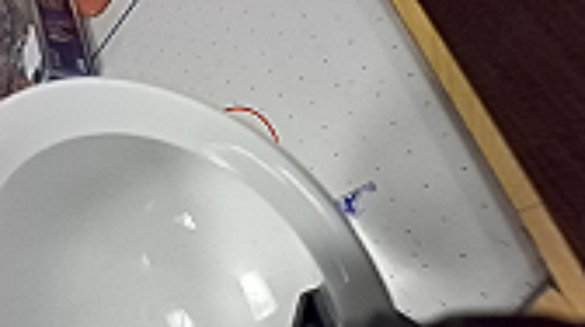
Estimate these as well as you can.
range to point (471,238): 201 mm.
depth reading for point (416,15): 207 mm.
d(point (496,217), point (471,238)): 20 mm.
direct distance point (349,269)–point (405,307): 162 mm.
